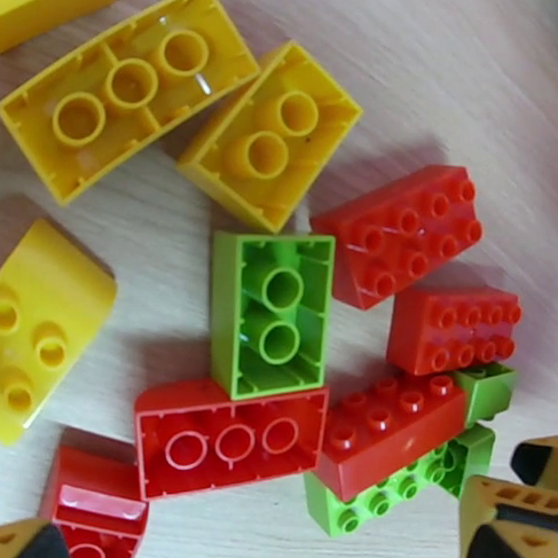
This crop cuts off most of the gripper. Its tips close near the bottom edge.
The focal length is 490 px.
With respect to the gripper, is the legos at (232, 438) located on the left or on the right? Left
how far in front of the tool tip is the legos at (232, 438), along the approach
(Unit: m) About 0.059 metres
